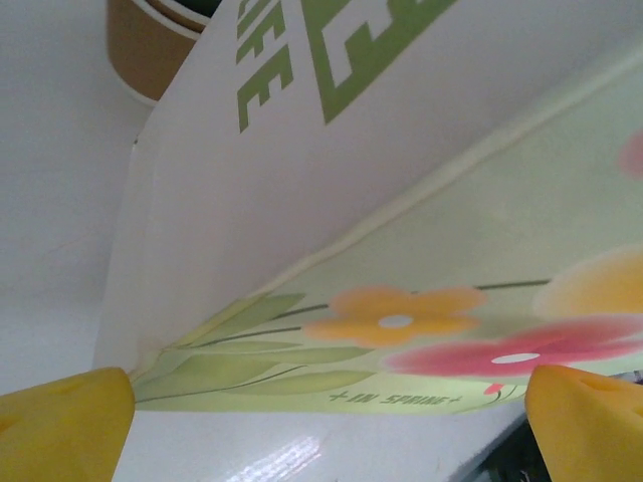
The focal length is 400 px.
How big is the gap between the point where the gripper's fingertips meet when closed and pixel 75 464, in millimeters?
53

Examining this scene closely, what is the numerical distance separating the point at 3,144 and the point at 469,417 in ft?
1.35

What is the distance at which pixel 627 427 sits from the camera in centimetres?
6.4

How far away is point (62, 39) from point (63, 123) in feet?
0.19

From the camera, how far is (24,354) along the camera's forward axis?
0.20m

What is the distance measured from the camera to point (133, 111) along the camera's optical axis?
262 mm

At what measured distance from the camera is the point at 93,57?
0.26 meters

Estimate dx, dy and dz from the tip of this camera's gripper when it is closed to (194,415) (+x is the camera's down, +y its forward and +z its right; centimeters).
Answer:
(6.9, 14.1, -7.8)

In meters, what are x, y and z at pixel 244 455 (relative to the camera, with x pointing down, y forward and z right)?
(0.135, 0.246, -0.049)

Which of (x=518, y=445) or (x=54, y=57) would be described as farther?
(x=518, y=445)

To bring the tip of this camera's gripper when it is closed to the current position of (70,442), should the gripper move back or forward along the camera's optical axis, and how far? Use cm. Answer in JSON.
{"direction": "back", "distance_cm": 2.0}

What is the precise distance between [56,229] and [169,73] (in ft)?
0.36

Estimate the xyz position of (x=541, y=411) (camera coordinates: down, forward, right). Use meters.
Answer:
(0.039, 0.089, 0.050)

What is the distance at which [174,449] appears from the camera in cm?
22.5

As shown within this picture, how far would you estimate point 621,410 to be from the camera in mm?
68

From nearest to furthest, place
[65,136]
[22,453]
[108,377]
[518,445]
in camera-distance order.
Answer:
[22,453], [108,377], [65,136], [518,445]

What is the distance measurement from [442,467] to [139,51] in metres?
0.38

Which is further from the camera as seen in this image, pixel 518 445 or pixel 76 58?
pixel 518 445

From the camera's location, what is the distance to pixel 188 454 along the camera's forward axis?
22.8 centimetres

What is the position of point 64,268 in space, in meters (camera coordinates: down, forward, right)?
(0.016, 0.218, -0.143)

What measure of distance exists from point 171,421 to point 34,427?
181 millimetres

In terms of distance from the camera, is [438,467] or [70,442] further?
[438,467]

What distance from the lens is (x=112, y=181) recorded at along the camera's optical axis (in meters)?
0.24

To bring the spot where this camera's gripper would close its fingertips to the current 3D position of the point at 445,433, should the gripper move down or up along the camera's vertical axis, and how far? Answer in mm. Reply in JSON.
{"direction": "down", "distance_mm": 136}

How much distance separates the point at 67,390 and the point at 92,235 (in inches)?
6.90

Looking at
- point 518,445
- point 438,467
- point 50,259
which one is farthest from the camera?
point 518,445

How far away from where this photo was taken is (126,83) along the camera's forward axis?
25.7 cm
